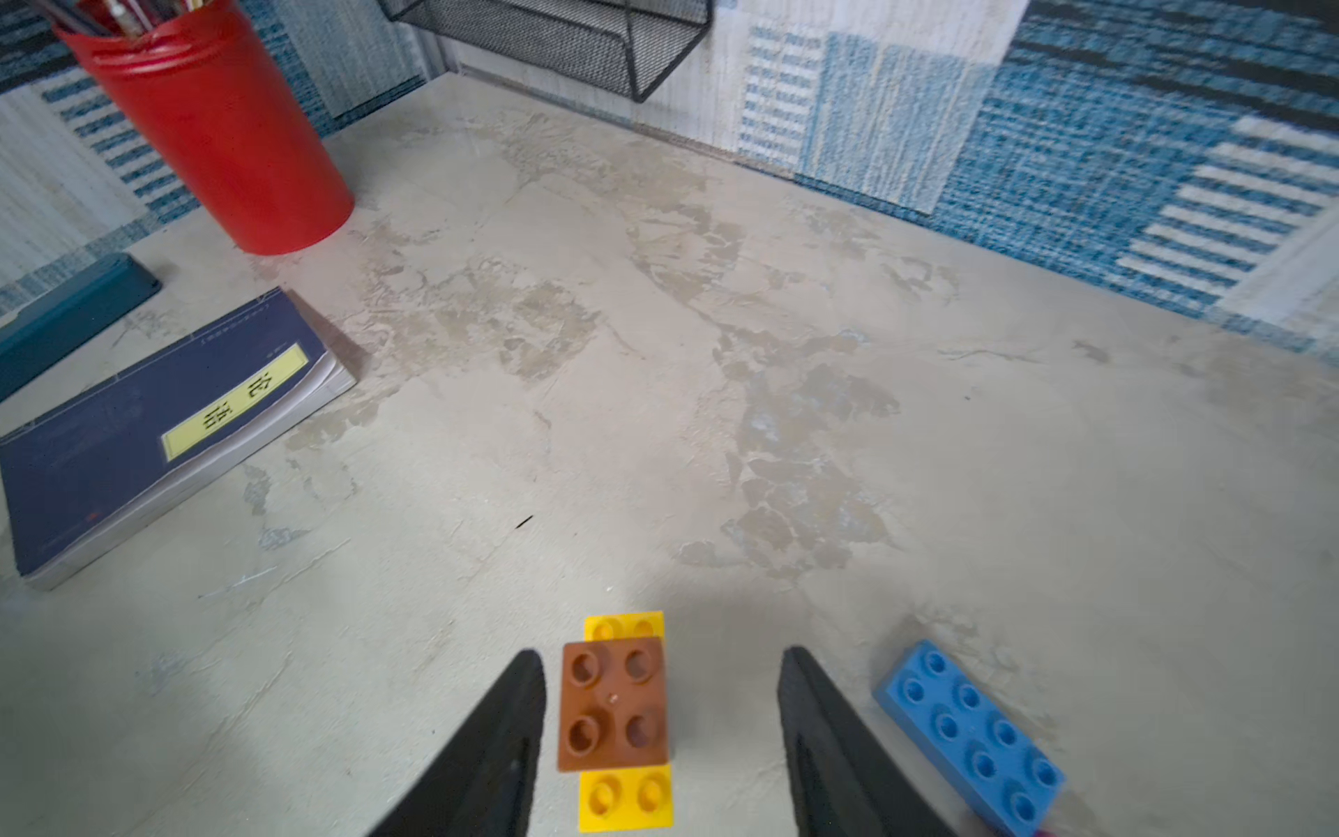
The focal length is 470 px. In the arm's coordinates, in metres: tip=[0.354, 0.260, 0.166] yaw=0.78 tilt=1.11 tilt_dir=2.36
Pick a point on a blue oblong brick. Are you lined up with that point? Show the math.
Blue oblong brick: at (971, 738)
Where the gripper would land if lowered vertically: (668, 720)
Error right in the image ≈ 0.127 m
Error up in the image ≈ 0.003 m
Image right, in the arm's axes = (cos(yaw), sin(yaw)) = (cos(0.78), sin(0.78)) = (0.711, 0.703)
Image up, in the arm's axes = (-sin(yaw), cos(yaw)) = (-0.703, 0.711)
Move = error right × image right + error up × image up = 0.127 × (0.711, 0.703) + 0.003 × (-0.703, 0.711) = (0.088, 0.091) m
Target = tip + move = (0.354, 0.260) + (0.088, 0.091) = (0.442, 0.351) m
Length of the move = √(0.088² + 0.091²) = 0.127 m
Lined up (within 0.02 m)? 0.127 ≥ 0.02, so no
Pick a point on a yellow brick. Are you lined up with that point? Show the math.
Yellow brick: at (625, 802)
Where the gripper would land if lowered vertically: (668, 720)
Error right in the image ≈ -0.014 m
Error up in the image ≈ -0.018 m
Image right, in the arm's axes = (cos(yaw), sin(yaw)) = (cos(0.78), sin(0.78)) = (0.711, 0.703)
Image up, in the arm's axes = (-sin(yaw), cos(yaw)) = (-0.703, 0.711)
Move = error right × image right + error up × image up = -0.014 × (0.711, 0.703) + (-0.018) × (-0.703, 0.711) = (0.003, -0.023) m
Target = tip + move = (0.354, 0.260) + (0.003, -0.023) = (0.357, 0.237) m
Length of the move = √(0.003² + (-0.023)²) = 0.023 m
Lined up (within 0.02 m)? 0.023 ≥ 0.02, so no
